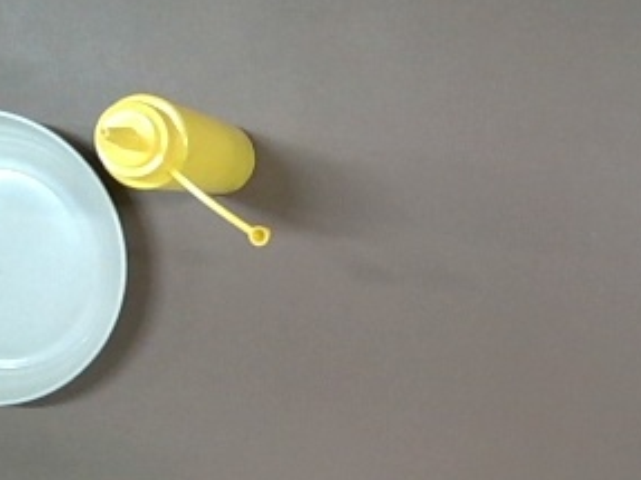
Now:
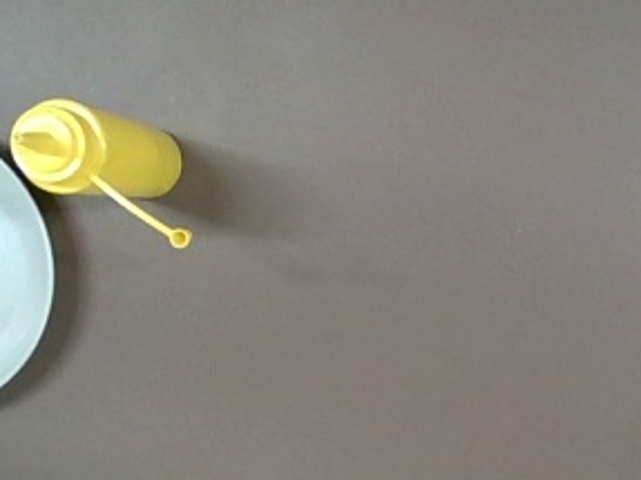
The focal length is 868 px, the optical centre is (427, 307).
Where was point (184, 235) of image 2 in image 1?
[263, 233]
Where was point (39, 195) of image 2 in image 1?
[115, 189]
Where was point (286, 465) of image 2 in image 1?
[352, 465]
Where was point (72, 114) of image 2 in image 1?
[156, 110]
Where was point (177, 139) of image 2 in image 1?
[251, 136]
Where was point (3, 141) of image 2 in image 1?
[81, 135]
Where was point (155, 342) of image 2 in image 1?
[224, 338]
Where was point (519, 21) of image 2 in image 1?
[599, 20]
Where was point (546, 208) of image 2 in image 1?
[622, 212]
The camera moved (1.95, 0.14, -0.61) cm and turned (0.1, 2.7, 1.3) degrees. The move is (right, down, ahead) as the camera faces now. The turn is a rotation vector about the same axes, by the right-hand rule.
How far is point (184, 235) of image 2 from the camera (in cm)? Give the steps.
Match in image 1: (263, 233)
Lens distortion: small
Corrected for the turn = (263, 233) rotated by (-0.1, -2.7, -1.3) degrees = (219, 238)
Shift in x = 219 - 184 = 35 px
Pixels from centre = 219 - 427 = -208 px
Depth = (focal length * move right - pixels from centre * move ahead) / shift = (868 * 1.95 - (-208) * (-0.61)) / 35 = (1692.6 - 126.88) / 35 = 1565.72 / 35 = 44.7 cm
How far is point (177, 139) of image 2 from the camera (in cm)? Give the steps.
Match in image 1: (251, 136)
Lens distortion: small
Corrected for the turn = (251, 136) rotated by (-0.1, -2.7, -1.3) degrees = (204, 140)
Shift in x = 204 - 177 = 27 px
Pixels from centre = 204 - 427 = -223 px
Depth = (focal length * move right - pixels from centre * move ahead) / shift = (868 * 1.95 - (-223) * (-0.61)) / 27 = (1692.6 - 136.03) / 27 = 1556.57 / 27 = 57.7 cm
